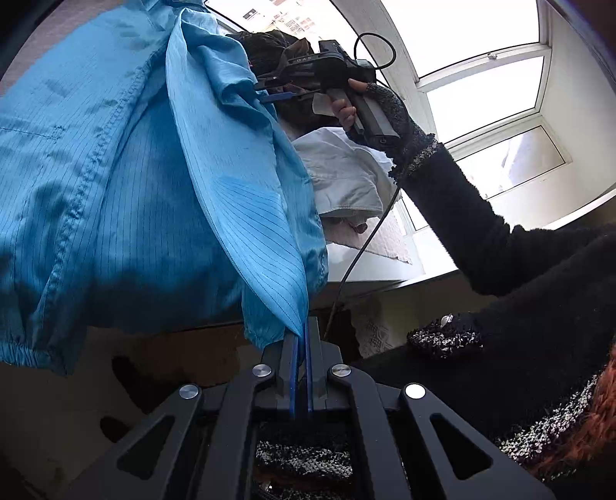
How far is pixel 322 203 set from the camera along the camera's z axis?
1.165ft

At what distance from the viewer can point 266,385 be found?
75 millimetres

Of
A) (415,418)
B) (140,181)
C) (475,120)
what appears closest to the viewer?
(415,418)

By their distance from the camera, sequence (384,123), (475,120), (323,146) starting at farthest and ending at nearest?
(475,120) → (323,146) → (384,123)

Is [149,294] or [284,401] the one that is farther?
[149,294]

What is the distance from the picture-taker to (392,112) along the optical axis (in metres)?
0.21

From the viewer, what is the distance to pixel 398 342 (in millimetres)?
914

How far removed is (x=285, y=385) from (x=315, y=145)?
0.37m

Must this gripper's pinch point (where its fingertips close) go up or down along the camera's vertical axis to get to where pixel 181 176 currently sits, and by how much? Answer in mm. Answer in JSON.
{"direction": "up", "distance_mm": 109}

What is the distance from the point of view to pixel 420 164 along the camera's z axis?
246 millimetres

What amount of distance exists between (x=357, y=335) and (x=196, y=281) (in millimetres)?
905

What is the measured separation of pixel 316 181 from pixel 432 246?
134.9 centimetres

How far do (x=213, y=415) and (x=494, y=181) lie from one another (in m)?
1.88

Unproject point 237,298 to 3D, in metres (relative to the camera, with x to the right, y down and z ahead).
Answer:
(-0.058, 0.033, 0.201)

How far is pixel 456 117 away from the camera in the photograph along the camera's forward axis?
103.6cm

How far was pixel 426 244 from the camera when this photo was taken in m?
1.45

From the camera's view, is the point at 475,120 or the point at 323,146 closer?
the point at 323,146

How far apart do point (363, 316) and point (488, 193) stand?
128.7 cm

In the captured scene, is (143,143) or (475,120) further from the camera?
(475,120)

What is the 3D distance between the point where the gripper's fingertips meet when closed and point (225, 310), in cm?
9.7

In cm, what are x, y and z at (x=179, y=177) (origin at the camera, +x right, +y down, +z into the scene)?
(-10.8, -7.2, 17.6)

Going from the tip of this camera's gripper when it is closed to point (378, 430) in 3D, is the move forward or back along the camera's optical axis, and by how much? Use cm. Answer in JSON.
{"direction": "back", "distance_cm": 8.1}

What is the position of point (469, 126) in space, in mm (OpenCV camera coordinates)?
(1101, -893, 1099)

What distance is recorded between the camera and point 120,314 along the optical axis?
13.3 centimetres

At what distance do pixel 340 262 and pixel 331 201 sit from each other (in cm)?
10.4

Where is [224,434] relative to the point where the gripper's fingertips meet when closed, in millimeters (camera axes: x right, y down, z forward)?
(-21, 12, -82)

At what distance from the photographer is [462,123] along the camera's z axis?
1.08 m
